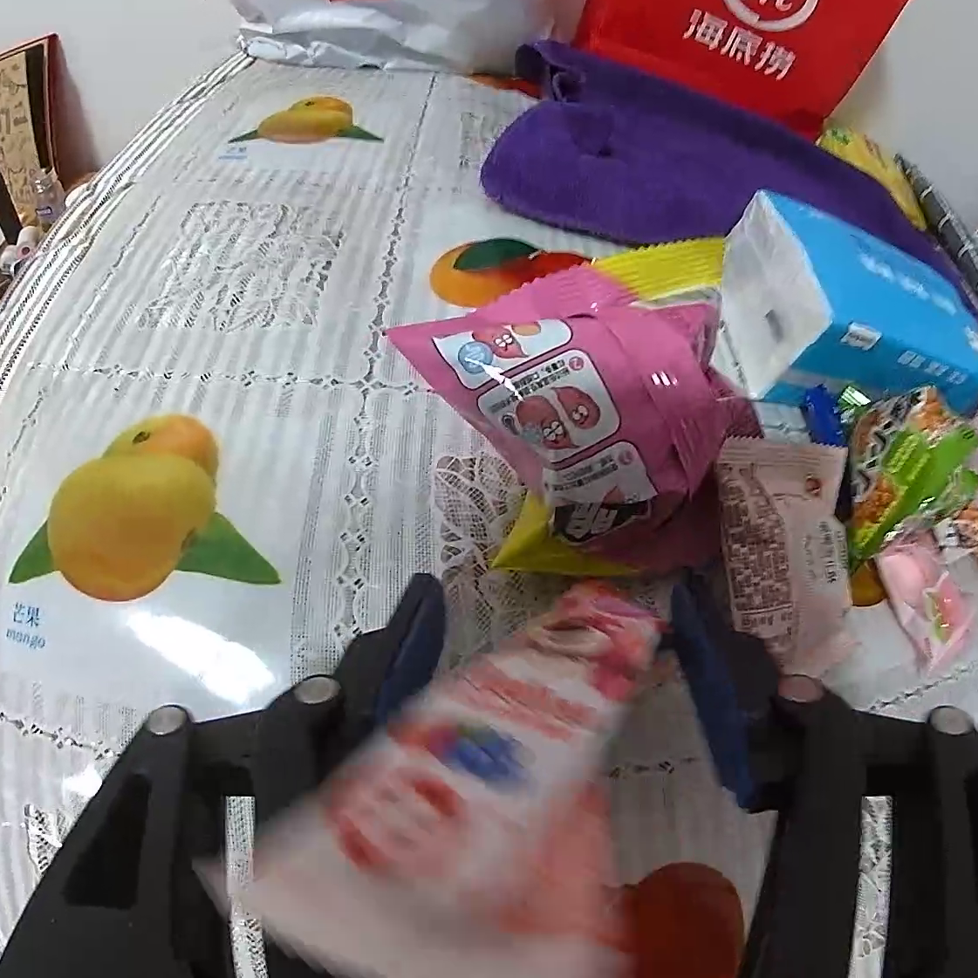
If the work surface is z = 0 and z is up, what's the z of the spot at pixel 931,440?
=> around 5.9 centimeters
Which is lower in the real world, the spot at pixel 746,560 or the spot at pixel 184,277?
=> the spot at pixel 184,277
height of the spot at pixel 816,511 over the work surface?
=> around 3.2 centimeters
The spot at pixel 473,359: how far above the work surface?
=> around 4.8 centimeters
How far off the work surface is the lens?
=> around 13.7 centimeters
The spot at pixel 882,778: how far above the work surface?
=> around 7.6 centimeters
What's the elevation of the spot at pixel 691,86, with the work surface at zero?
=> around 3.4 centimeters
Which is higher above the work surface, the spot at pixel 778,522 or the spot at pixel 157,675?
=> the spot at pixel 778,522
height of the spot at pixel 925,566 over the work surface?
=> around 2.3 centimeters
